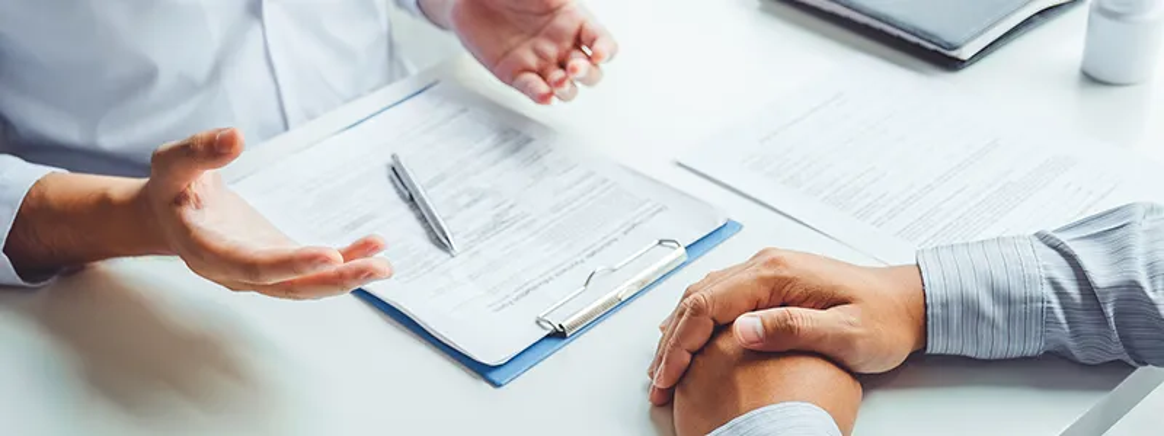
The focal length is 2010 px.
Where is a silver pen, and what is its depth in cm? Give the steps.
Location: (422, 202)
Endpoints: (392, 154), (456, 255)
Apparent span = sqrt((456 - 392)^2 + (255 - 154)^2) = 120 px
True span: about 7.8 cm
Depth = focal length * true span / apparent span = 2010 * 7.8 / 120 = 130.7 cm
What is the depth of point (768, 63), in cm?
147.9
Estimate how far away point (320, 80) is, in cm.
156.7
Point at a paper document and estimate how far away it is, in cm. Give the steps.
Location: (483, 207)
Endpoints: (239, 180), (719, 224)
Apparent span = sqrt((719 - 239)^2 + (224 - 180)^2) = 482 px
True span: about 31.5 cm
Depth = focal length * true span / apparent span = 2010 * 31.5 / 482 = 131.4 cm
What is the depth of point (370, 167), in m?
1.359
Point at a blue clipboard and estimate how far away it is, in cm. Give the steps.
Location: (549, 340)
Endpoints: (444, 352), (741, 227)
Apparent span = sqrt((741 - 444)^2 + (352 - 227)^2) = 322 px
True span: about 19.0 cm
Depth = focal length * true span / apparent span = 2010 * 19.0 / 322 = 118.6 cm
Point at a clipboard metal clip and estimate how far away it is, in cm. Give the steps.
Location: (617, 291)
Endpoints: (546, 329), (683, 246)
Apparent span = sqrt((683 - 546)^2 + (329 - 246)^2) = 160 px
True span: about 9.7 cm
Depth = focal length * true span / apparent span = 2010 * 9.7 / 160 = 121.9 cm
